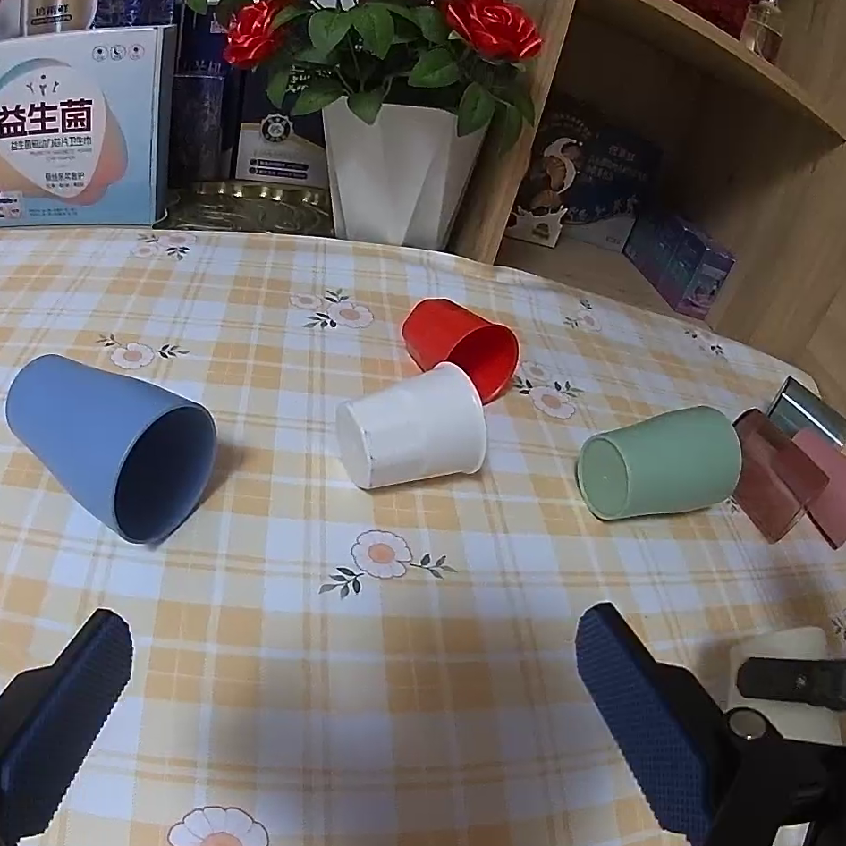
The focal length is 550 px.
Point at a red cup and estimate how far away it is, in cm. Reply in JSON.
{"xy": [441, 332], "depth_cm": 35.5}
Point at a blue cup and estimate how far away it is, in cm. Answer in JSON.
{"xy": [157, 481], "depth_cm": 26.9}
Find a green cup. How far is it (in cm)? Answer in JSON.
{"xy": [679, 461], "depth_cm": 29.7}
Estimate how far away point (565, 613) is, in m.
0.271
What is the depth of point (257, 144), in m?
0.665
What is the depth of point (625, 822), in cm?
18.9
